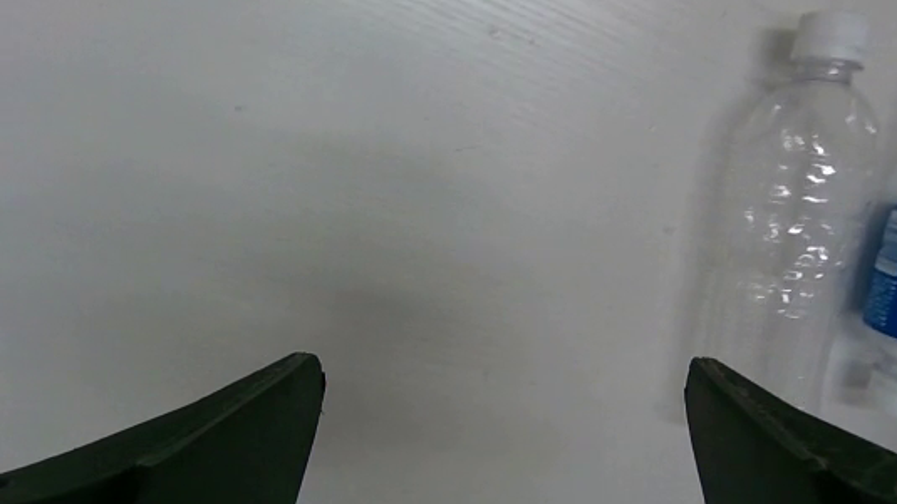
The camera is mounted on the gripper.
Printing this photo line by line beginning at the top, would the bottle at pixel (795,190) start printing earlier than the white cap at pixel (829,34)?
(A) no (B) yes
A
Swinging the camera to the left, is the bottle at pixel (795,190) lost from view later or earlier than the middle of the current shot?
(A) later (B) earlier
B
If a wipe transition reveals the image starting from the right edge, is the gripper revealed after or before the bottle at pixel (795,190)?
(A) before (B) after
B
